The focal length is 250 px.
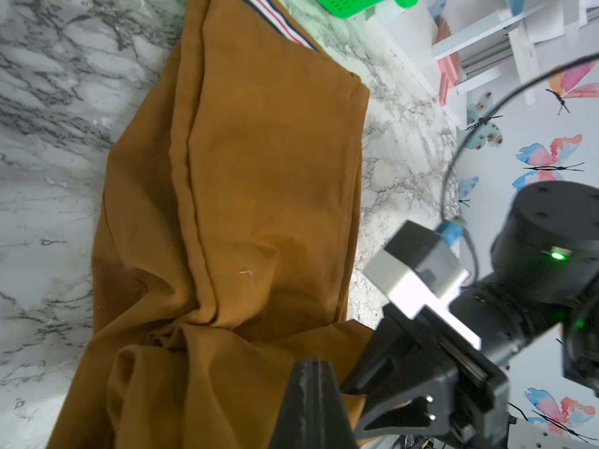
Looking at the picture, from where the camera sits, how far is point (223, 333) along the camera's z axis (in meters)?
0.168

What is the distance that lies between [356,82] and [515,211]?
0.226 m

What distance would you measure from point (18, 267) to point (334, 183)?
245mm

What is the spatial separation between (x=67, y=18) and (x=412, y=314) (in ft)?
0.899

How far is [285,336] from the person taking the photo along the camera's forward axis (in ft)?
0.721

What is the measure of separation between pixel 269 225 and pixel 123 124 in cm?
12.5

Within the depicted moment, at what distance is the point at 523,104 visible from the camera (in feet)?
2.083

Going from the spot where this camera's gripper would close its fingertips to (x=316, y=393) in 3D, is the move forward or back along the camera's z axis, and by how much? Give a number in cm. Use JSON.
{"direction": "back", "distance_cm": 2.1}

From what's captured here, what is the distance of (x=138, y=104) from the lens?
0.191 meters

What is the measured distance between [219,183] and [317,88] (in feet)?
0.490

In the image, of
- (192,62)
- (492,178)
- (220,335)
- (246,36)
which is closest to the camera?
(220,335)

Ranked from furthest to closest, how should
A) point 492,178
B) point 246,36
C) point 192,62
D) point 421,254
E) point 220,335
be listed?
point 492,178 → point 246,36 → point 192,62 → point 220,335 → point 421,254

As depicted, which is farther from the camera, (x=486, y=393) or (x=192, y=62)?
(x=192, y=62)

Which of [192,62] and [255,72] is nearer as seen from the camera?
[192,62]

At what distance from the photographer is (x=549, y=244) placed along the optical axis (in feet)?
0.459

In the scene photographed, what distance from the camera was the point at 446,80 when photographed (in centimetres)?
59.7

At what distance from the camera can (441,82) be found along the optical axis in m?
0.590

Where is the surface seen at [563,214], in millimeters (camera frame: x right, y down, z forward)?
(156, -5, 143)

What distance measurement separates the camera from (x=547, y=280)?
0.150 meters

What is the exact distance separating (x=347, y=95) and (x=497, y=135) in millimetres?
623

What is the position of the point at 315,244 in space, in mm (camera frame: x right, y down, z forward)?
(16, 19, 252)

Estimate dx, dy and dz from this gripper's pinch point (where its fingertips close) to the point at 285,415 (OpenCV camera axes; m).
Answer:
(-0.007, -0.005, -0.028)

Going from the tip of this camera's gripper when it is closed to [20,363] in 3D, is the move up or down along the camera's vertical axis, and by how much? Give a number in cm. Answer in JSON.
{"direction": "down", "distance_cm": 2.3}

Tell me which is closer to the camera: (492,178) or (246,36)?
(246,36)

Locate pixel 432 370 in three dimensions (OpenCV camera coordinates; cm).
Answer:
(8.3, 8.5, 15.3)

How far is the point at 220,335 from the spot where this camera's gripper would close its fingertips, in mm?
90

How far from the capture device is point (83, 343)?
0.544ft
